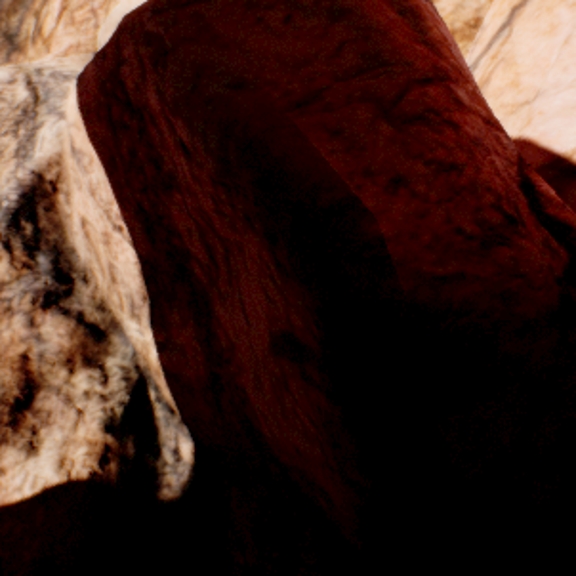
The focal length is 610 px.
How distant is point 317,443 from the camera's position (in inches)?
113

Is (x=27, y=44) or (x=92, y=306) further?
(x=27, y=44)

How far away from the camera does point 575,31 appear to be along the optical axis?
6.46 metres

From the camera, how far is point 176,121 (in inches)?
110

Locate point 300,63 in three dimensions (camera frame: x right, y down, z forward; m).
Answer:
(0.06, -1.02, 2.68)

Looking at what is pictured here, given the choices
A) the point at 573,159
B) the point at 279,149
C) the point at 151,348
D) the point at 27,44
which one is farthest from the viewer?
the point at 27,44

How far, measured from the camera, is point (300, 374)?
269cm

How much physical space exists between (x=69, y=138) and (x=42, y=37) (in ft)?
31.5

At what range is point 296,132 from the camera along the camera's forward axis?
243 cm

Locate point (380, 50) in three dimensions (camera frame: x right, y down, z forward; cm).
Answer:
(42, -108, 261)

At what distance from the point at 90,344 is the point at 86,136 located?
1.89 metres

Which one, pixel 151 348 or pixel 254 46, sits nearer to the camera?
pixel 254 46

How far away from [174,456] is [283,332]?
2952mm

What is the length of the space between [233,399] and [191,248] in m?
0.91

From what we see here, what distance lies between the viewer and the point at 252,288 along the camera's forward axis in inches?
109

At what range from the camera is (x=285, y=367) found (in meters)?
2.79

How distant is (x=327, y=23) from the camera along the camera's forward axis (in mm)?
2763

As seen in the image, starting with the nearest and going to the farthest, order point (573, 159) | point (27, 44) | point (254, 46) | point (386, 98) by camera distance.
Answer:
point (386, 98)
point (254, 46)
point (573, 159)
point (27, 44)

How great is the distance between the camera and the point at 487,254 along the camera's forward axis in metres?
2.35

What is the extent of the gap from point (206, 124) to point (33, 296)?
3397mm

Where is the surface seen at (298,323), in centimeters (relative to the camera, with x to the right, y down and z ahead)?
(5, 12, 242)

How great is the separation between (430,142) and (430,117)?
0.41 feet

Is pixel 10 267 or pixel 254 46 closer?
pixel 254 46
